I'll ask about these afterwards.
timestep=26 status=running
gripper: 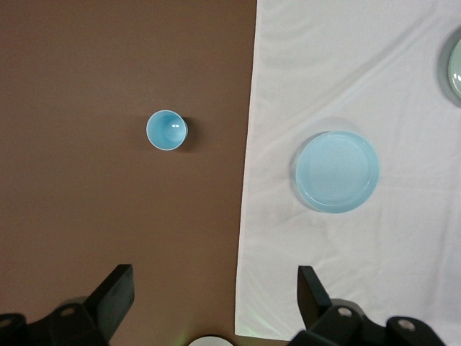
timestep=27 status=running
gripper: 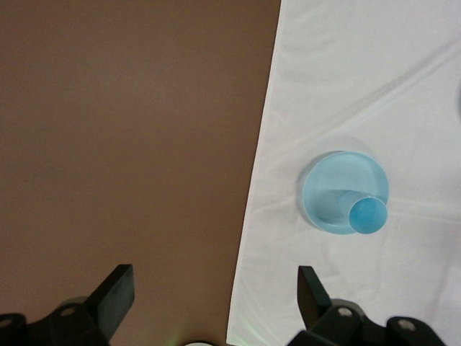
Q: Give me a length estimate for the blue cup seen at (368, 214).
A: I'd say 10 centimetres.
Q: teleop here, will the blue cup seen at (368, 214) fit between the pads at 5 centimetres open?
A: no
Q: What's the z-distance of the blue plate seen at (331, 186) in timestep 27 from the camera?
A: Around 61 centimetres.
